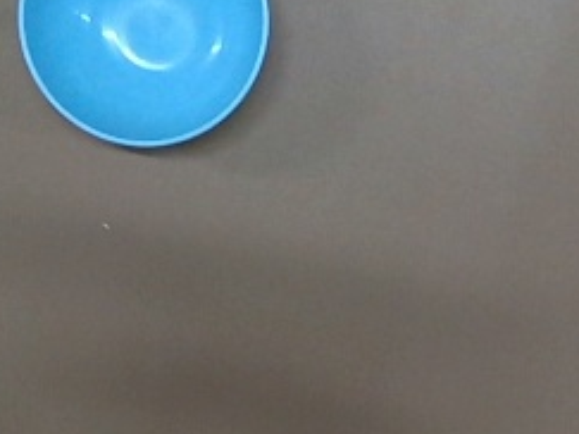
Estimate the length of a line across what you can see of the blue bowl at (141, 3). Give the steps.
Actual size ≈ 13.3 cm
Edge pixels: (20, 19), (268, 19)
Size in pixels = 268 − 20 = 248 px
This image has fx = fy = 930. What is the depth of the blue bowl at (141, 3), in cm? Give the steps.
Depth = focal length × actual size / size in pixels = 930 × 13.3 / 248 = 49.9 cm
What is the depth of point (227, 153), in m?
0.55
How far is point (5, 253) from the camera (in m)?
0.56
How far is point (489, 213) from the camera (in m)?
0.56
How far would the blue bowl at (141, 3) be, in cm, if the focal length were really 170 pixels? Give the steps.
Depth = focal length × actual size / size in pixels = 170 × 13.3 / 248 = 9.1 cm
